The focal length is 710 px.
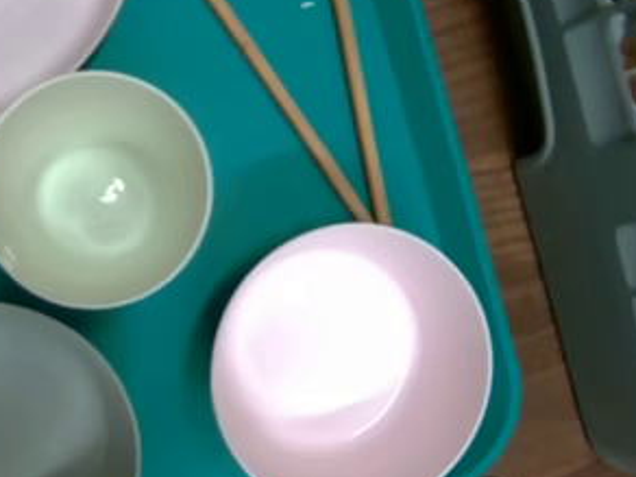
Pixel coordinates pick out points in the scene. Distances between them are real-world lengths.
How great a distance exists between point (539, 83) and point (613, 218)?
6.7cm

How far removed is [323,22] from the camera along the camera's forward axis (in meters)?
0.332

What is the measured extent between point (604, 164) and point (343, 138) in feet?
0.360

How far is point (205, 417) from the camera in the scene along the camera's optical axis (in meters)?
0.318

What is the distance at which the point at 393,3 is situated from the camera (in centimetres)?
33.6

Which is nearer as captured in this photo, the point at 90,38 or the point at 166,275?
the point at 166,275

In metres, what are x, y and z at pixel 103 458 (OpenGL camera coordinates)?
(-0.090, -0.093, -0.286)

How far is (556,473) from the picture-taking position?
376 millimetres

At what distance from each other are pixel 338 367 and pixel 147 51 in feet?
0.550

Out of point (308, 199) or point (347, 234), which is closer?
point (347, 234)

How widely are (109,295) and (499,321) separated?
0.627 feet

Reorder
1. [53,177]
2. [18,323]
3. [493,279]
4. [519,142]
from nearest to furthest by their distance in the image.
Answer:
[18,323] < [53,177] < [493,279] < [519,142]

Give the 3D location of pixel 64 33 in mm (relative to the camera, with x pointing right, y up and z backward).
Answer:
(-108, 88, -292)

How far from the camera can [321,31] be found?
33.1cm

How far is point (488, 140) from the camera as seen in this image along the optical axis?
36.2 cm

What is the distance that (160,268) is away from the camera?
0.781 ft

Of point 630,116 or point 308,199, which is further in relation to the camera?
point 308,199

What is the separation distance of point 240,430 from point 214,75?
0.156m

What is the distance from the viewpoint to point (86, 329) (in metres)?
0.302

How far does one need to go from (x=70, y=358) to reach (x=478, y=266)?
18.9 centimetres

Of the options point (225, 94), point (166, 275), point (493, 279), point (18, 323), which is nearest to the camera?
point (166, 275)

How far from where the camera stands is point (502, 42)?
0.362m

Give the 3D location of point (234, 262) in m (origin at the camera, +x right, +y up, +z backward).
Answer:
(-0.039, -0.011, -0.321)
